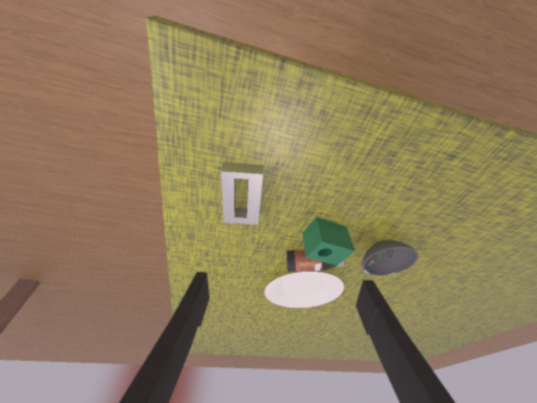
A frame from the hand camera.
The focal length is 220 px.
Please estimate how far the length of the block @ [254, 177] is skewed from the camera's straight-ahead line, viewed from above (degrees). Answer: 7°.
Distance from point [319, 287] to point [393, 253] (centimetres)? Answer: 20.2 cm.
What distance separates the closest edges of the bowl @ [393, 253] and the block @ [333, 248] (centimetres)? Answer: 5.7 cm.
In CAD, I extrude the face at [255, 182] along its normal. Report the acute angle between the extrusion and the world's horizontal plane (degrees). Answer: 90°.
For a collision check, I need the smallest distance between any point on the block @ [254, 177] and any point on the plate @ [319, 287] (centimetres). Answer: 18.5 cm.
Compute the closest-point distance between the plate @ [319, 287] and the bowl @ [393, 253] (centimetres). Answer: 7.3 cm.
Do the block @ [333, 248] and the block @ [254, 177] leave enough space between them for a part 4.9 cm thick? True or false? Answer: True.
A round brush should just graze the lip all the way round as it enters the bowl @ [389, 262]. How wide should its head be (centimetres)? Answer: 9.5 cm.
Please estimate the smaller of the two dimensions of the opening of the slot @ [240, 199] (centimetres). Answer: 2.1 cm.
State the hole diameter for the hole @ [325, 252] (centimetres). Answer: 2.5 cm.
